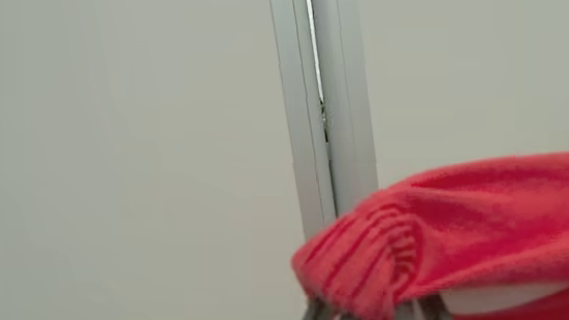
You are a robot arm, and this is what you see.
- the vertical white frame strip located at (325, 36) depth: 16 inches
- farther object (the spot at (539, 142) | the spot at (54, 108)): the spot at (539, 142)
- the spot at (209, 106) z distance from camera: 15 inches
- estimated depth of the spot at (256, 240): 15 inches
- the spot at (352, 97) range from camera: 16 inches
- distance from camera to the spot at (167, 142): 15 inches
- real distance the vertical white frame strip located at (325, 36) to the spot at (167, 142): 5 inches
